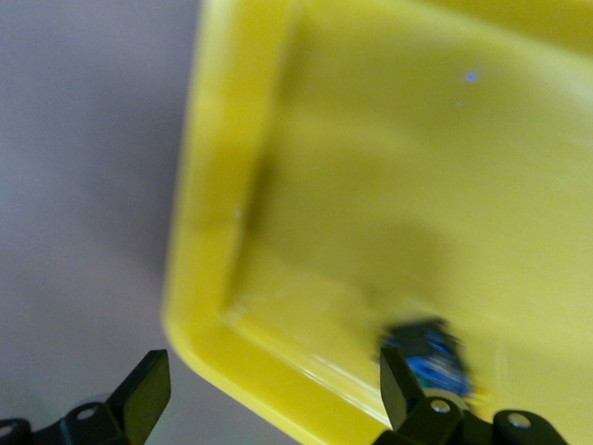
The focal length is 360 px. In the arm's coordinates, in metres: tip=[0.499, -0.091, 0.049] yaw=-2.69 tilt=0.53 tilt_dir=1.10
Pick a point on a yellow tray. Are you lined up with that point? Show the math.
Yellow tray: pixel (385, 166)
Where the gripper would land: (318, 290)
Offset right in the picture: about 0.033 m
Offset up in the picture: about 0.077 m
Picture right, in the arm's axes = (cos(yaw), sin(yaw)) = (cos(-2.69), sin(-2.69)) = (-0.900, -0.436)
Picture up, in the arm's axes = (-sin(yaw), cos(yaw)) = (0.436, -0.900)
Move = offset right * picture right + offset up * picture up = 0.033 * (-0.900, -0.436) + 0.077 * (0.436, -0.900) = (0.004, -0.084) m
New position = tip + move = (0.499, -0.091) + (0.004, -0.084) = (0.503, -0.175) m
Distance to move = sqrt(0.004^2 + (-0.084)^2) = 0.084 m
Lined up (within 0.02 m)? 0.084 >= 0.02, so no
